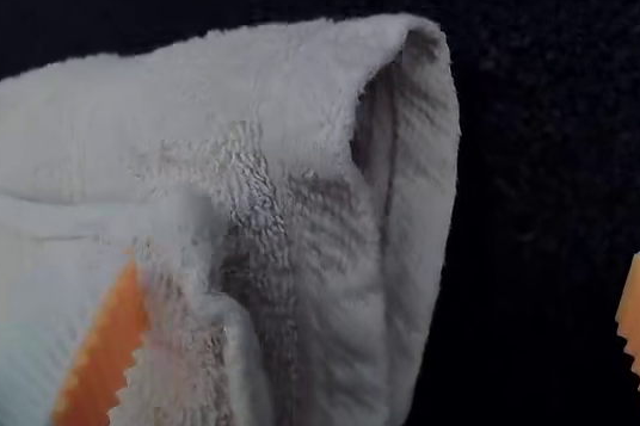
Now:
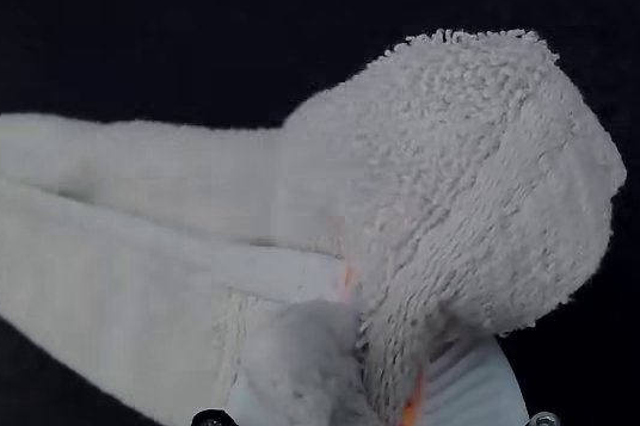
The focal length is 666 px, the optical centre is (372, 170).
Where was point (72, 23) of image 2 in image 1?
out of view
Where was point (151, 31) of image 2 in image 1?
out of view
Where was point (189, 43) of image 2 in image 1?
out of view
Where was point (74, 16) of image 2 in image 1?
out of view
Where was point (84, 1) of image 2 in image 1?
out of view
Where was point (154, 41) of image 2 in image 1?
out of view
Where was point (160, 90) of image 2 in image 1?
out of view
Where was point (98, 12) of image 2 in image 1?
out of view
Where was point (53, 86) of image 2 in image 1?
out of view
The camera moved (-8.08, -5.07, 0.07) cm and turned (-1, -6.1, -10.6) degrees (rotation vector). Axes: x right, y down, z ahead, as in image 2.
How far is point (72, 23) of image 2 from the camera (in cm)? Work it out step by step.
Match in image 1: out of view, so can't triangulate
Depth ≈ 31.5 cm
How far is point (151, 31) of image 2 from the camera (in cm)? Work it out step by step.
Match in image 1: out of view, so can't triangulate
Depth ≈ 27.7 cm
